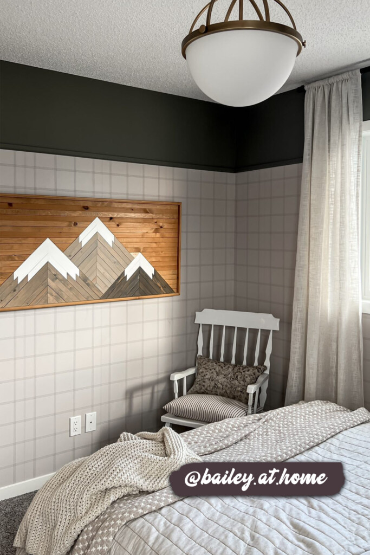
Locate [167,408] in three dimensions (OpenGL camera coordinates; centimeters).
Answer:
(-12, -90, -332)

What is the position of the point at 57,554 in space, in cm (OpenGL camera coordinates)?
(-48, -105, -183)

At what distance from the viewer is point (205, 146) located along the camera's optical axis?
375cm

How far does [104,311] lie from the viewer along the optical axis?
3.31 metres

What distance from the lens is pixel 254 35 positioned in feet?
3.91

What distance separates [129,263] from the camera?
3395 mm

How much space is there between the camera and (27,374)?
301 centimetres

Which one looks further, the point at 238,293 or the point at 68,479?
the point at 238,293

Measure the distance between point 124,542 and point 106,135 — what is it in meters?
2.47

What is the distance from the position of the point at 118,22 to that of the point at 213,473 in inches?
84.0

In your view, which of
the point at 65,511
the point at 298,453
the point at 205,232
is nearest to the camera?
the point at 65,511

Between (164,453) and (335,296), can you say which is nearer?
(164,453)

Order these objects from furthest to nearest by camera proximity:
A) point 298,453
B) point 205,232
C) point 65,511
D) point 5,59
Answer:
point 205,232 > point 5,59 > point 298,453 > point 65,511

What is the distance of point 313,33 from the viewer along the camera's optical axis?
2.45 m

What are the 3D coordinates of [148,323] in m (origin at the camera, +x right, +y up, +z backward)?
(-0.27, -0.33, -3.53)

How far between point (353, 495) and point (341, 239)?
1602 millimetres

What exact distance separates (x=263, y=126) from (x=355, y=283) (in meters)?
1.44

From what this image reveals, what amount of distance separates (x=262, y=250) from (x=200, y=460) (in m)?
2.02

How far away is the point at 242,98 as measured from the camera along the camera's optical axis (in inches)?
53.1

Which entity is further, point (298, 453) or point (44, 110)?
point (44, 110)

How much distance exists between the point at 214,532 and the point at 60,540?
0.61 metres

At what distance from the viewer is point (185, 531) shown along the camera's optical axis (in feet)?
5.46

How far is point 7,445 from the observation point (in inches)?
117
